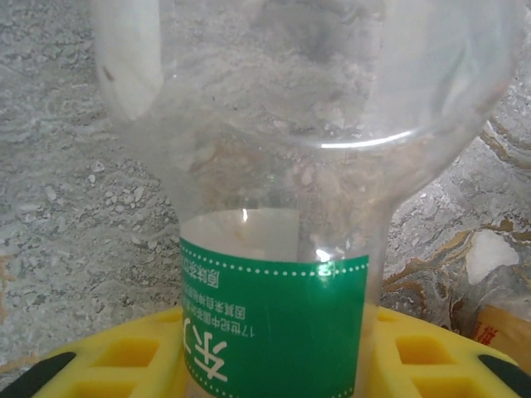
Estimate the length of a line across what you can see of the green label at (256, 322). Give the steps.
Physical span ≈ 3.3 cm
Endpoints: (184, 316), (360, 333)
Span in the image = sqrt((360 - 184)^2 + (333 - 316)^2) = 177 px
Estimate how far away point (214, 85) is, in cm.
9.1
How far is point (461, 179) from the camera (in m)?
0.109
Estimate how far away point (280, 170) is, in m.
0.097
